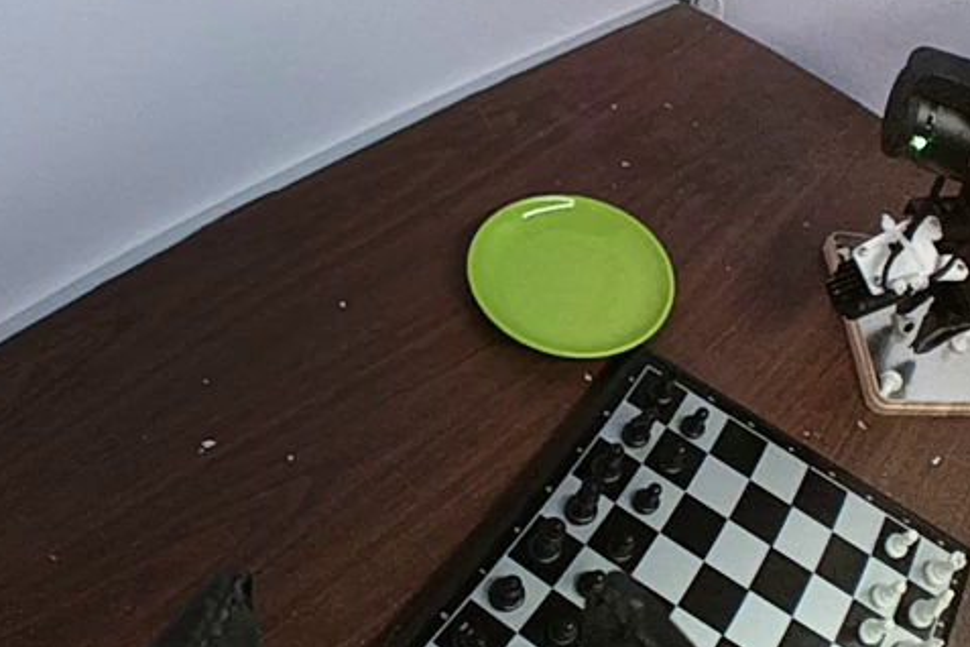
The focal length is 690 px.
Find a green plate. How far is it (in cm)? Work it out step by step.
Location: (570, 273)
Edges: (468, 276), (674, 276)
Apparent size = 674 - 468 = 206 px
Physical size: about 15.2 cm
Distance = focal length * physical size / apparent size = 690 * 15.2 / 206 = 50.9 cm
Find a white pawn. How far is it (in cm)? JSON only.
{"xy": [899, 542], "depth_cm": 32.2}
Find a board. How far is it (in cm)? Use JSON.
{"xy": [759, 552], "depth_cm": 33.7}
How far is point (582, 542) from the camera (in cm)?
35.1
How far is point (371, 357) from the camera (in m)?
0.457
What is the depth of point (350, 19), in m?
0.549
